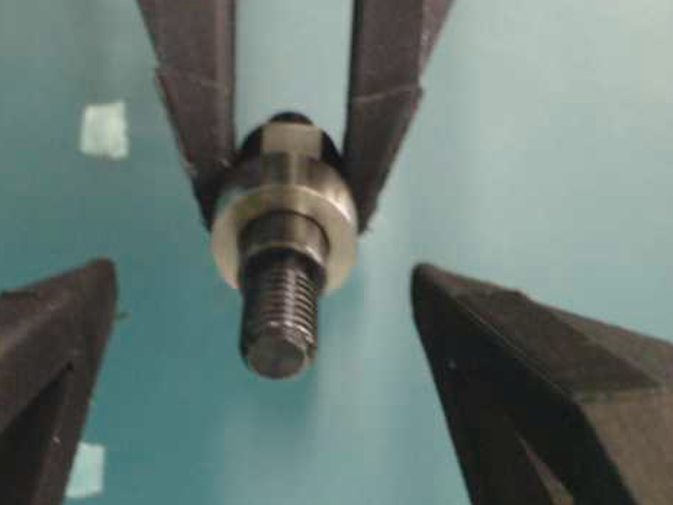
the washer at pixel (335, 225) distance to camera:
5.1 in
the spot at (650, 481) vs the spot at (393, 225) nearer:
the spot at (650, 481)
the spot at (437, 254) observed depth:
9.7 in
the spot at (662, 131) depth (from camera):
10.9 in
